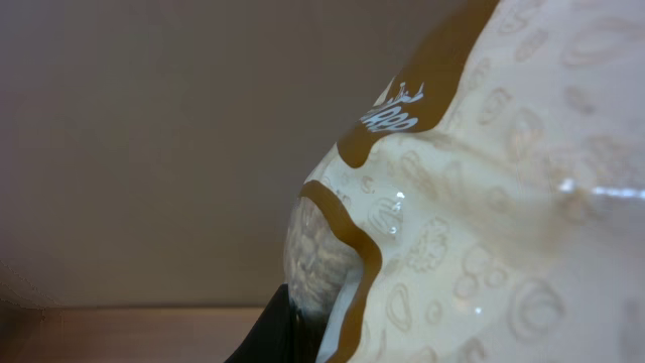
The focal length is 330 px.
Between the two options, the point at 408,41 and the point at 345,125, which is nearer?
the point at 408,41

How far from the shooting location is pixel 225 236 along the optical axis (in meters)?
0.448

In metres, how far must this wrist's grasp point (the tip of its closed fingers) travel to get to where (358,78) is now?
0.227

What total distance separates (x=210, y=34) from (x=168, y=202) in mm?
230

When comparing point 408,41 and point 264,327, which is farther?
point 408,41

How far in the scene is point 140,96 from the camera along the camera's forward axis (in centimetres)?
33.4

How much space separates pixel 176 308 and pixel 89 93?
39.3 cm

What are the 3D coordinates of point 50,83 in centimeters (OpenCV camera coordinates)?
(-28.3, -10.2, 34.1)

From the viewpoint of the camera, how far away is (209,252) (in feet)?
1.562

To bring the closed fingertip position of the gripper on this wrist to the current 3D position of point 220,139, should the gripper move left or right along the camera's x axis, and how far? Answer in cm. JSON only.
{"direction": "left", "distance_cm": 10.6}

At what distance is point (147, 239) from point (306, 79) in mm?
356

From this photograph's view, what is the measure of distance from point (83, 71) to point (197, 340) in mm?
405

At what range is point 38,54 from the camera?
32.4cm

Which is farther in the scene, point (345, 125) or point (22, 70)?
point (22, 70)

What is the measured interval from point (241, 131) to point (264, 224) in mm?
134

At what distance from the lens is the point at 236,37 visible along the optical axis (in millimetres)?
284

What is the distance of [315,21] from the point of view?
0.866ft

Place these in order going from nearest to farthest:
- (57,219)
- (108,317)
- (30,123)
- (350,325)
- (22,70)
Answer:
(350,325)
(22,70)
(30,123)
(57,219)
(108,317)

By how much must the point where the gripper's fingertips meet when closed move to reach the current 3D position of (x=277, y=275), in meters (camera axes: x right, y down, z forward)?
(-0.061, 0.105, 0.385)

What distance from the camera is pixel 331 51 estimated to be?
10.82 inches

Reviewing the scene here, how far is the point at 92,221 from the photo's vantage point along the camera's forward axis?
476 millimetres

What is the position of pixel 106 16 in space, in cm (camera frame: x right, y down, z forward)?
(-19.2, -14.7, 29.1)

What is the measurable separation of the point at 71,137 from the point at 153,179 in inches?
4.10

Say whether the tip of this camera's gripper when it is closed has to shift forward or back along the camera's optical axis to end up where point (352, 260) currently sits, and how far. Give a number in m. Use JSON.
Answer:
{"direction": "back", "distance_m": 0.022}

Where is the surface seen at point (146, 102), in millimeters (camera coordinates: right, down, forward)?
(-179, -81, 337)

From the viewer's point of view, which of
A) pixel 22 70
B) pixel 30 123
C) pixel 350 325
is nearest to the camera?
pixel 350 325

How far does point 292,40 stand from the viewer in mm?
276
